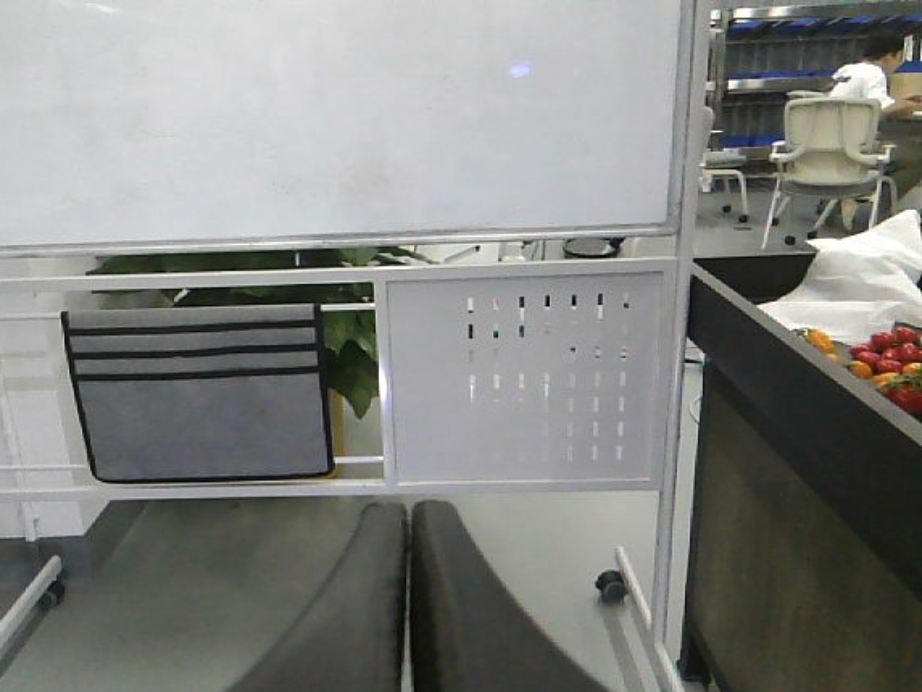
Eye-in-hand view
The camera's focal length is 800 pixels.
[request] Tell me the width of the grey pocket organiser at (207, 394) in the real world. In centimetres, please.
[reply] Approximately 39.4 cm.
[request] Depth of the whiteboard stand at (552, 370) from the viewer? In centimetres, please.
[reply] Roughly 122.9 cm from the viewpoint.
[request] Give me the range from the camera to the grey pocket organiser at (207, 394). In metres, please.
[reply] I'd estimate 1.245 m.
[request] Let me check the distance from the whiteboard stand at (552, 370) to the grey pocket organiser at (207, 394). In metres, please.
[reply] Just about 0.537 m.
